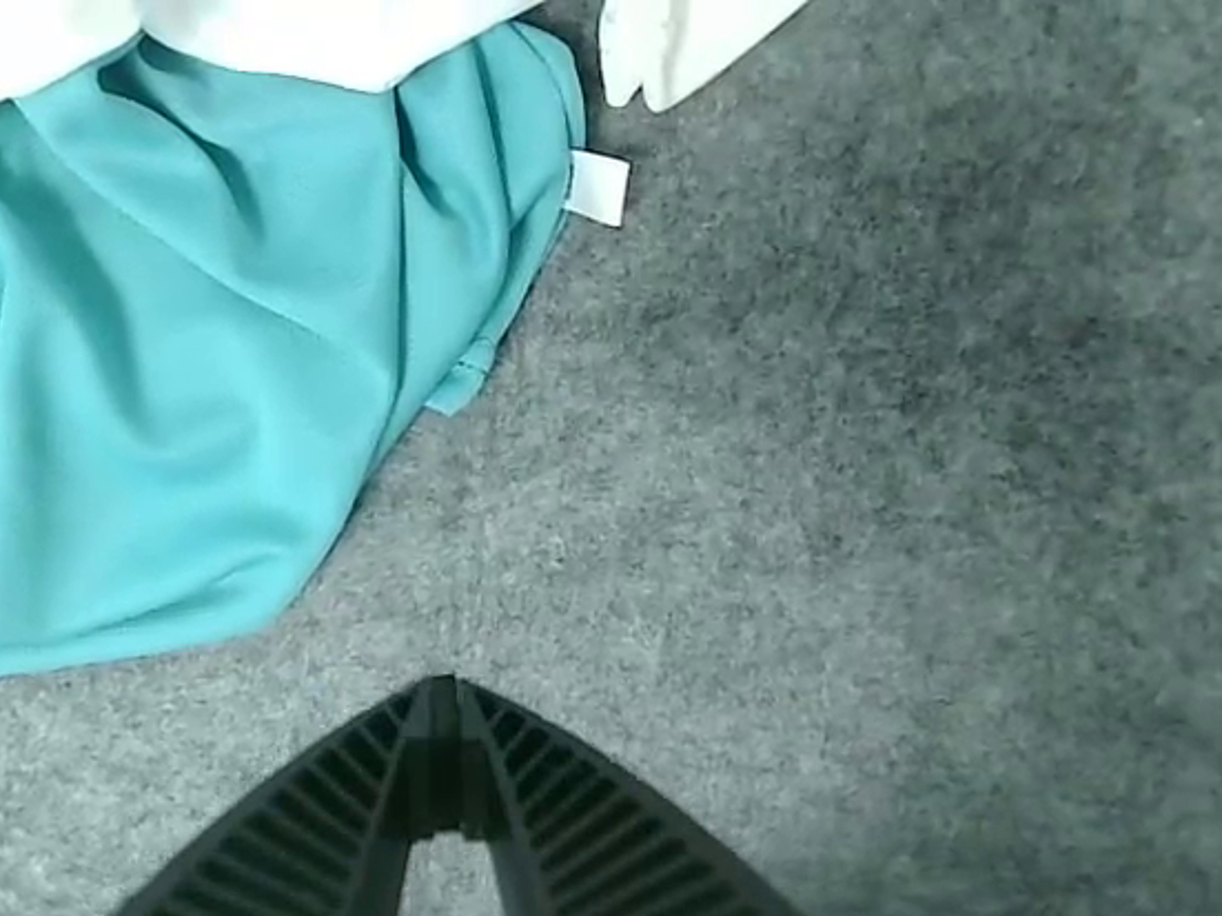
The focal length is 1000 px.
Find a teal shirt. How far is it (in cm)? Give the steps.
Position in the image: (134, 320)
Opposite edges: (188, 59), (205, 639)
Size in the image = √((205 − 188)² + (639 − 59)²) = 580 px
Actual size ≈ 11.9 cm
Depth = focal length × actual size ÷ size in the image = 1000 × 11.9 ÷ 580 = 20.5 cm
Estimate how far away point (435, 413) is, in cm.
21.7
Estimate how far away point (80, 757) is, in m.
0.242
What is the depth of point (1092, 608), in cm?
22.0
